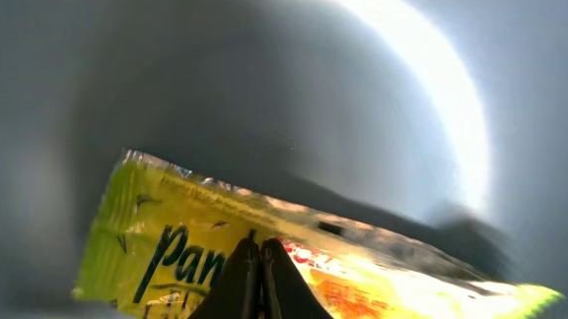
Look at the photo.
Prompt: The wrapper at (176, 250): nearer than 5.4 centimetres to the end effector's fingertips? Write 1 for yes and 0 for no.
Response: 1

